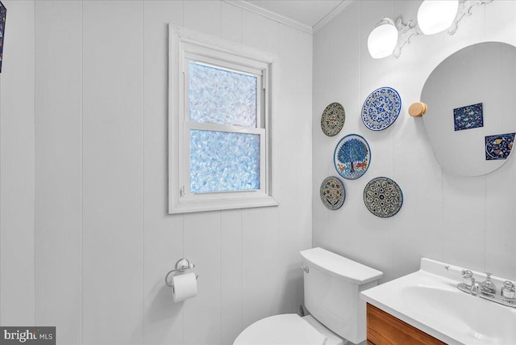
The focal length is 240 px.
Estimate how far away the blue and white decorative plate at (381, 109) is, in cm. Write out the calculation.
Opposite edges: (381, 87), (381, 131)
Real size ≈ 24.5 cm
Apparent size = 131 - 87 = 44 px
Depth = focal length · real size / apparent size = 240 · 24.5 / 44 = 133.6 cm
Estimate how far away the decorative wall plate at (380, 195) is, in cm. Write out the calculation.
Opposite edges: (383, 176), (383, 218)
Real size ≈ 23.2 cm
Apparent size = 218 - 176 = 42 px
Depth = focal length · real size / apparent size = 240 · 23.2 / 42 = 132.6 cm
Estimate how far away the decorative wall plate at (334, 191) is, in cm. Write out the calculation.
Opposite edges: (332, 175), (332, 210)
Real size ≈ 23.9 cm
Apparent size = 210 - 175 = 35 px
Depth = focal length · real size / apparent size = 240 · 23.9 / 35 = 163.9 cm
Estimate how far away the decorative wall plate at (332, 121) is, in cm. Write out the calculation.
Opposite edges: (332, 102), (332, 136)
Real size ≈ 23.6 cm
Apparent size = 136 - 102 = 34 px
Depth = focal length · real size / apparent size = 240 · 23.6 / 34 = 166.6 cm
